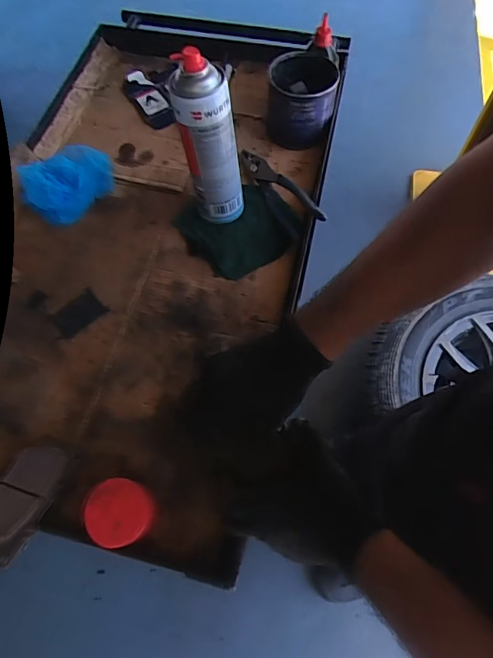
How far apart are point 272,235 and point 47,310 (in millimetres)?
323

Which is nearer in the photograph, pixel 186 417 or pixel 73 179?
pixel 186 417

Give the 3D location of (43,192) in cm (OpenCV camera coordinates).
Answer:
(-28.4, -19.1, 60.5)

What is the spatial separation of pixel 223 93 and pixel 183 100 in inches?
1.79

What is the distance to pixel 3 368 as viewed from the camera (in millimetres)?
548

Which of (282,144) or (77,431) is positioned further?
(282,144)

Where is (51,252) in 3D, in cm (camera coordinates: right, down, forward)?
(-28.2, -11.0, 62.6)

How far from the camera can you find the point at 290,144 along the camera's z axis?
2.295 feet

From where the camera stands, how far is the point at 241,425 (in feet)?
1.68

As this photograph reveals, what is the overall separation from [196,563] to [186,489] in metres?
0.08

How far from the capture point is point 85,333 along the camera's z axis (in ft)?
1.86

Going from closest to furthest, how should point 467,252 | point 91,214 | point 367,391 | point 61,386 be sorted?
point 467,252 < point 61,386 < point 91,214 < point 367,391

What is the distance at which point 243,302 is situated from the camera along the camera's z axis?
0.58 meters

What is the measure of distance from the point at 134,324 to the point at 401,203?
167.7cm

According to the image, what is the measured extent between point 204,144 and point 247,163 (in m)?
0.17

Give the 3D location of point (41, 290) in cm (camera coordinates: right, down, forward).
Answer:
(-28.1, -5.2, 59.4)

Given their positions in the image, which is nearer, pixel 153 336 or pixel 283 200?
pixel 153 336

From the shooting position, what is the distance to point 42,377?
543 mm

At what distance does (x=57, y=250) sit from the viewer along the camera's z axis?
0.63 m

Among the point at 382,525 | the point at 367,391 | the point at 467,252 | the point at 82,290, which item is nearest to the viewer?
the point at 467,252

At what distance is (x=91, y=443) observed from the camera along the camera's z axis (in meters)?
0.50

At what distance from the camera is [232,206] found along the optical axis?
60.1cm

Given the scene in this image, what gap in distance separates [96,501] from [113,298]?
0.27 metres
